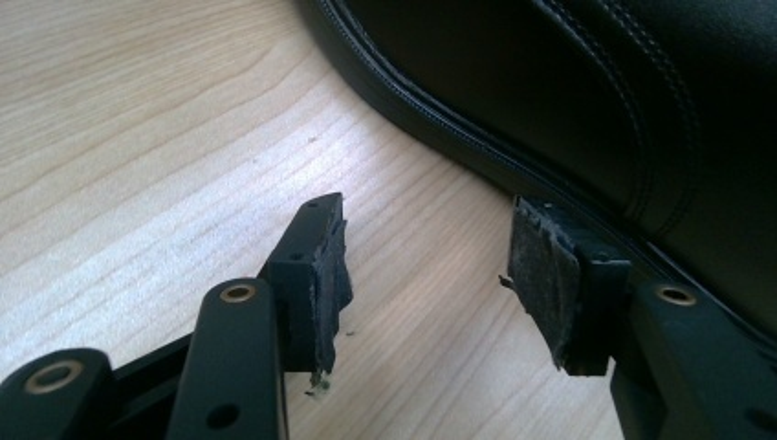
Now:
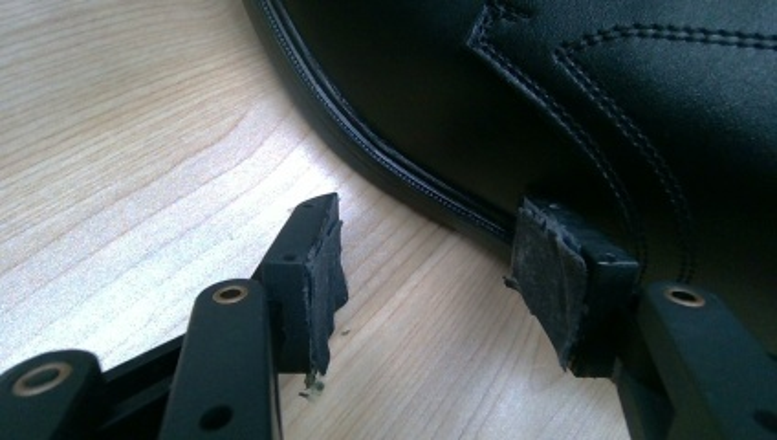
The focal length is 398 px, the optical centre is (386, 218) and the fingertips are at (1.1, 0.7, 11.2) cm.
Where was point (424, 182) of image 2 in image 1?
[440, 116]
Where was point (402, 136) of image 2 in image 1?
[420, 69]
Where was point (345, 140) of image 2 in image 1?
[365, 75]
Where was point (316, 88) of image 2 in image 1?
[339, 22]
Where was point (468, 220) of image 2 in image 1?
[480, 154]
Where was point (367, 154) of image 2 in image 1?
[387, 88]
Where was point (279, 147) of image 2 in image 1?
[300, 83]
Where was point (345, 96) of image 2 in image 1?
[367, 29]
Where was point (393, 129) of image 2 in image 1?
[414, 60]
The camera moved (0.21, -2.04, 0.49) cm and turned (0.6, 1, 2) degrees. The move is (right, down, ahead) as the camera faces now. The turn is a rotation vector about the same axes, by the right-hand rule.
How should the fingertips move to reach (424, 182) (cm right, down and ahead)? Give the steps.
In image 1: (440, 116)
Lens distortion: small
Corrected for the turn = (440, 116) rotated by (-0.6, -1, -2) degrees = (429, 119)
Disparity in y = 119 - 182 = -63 px
Pixels from centre = 119 - 218 = -99 px
Depth = (focal length × move down - pixels from centre × move ahead) / disparity = (398 × (-2.04) - (-99) × 0.49) / (-63) = (-811.92 - (-48.51)) / (-63) = -763.41 / (-63) = 12.1 cm
Right of the camera = (x - centre x) × depth / focal length = (424 - 386) × 12.1 / 398 = 1.2 cm
Down from the camera = (y - centre y) × depth / focal length = (182 - 218) × 12.1 / 398 = -1.1 cm
Offset = (right, down, depth) - fingertips = (1.2, -1.1, 12.1) - (1.1, 0.7, 11.2) = (0.1, -1.8, 0.9) cm
If I closed now, would that point be between the fingertips? maybe
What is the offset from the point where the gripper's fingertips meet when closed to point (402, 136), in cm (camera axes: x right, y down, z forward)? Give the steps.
In image 1: (420, 69)
Lens distortion: small
Corrected for the turn = (420, 69) rotated by (-0.6, -1, -2) degrees = (408, 73)
Disparity in y = 73 - 136 = -63 px
Pixels from centre = 73 - 218 = -145 px
Depth = (focal length × move down - pixels from centre × move ahead) / disparity = (398 × (-2.04) - (-145) × 0.49) / (-63) = (-811.92 - (-71.05)) / (-63) = -740.87 / (-63) = 11.8 cm
Right of the camera = (x - centre x) × depth / focal length = (402 - 386) × 11.8 / 398 = 0.5 cm
Down from the camera = (y - centre y) × depth / focal length = (136 - 218) × 11.8 / 398 = -2.4 cm
Offset = (right, down, depth) - fingertips = (0.5, -2.4, 11.8) - (1.1, 0.7, 11.2) = (-0.6, -3.1, 0.6) cm
If I closed now, would that point be between the fingertips? no
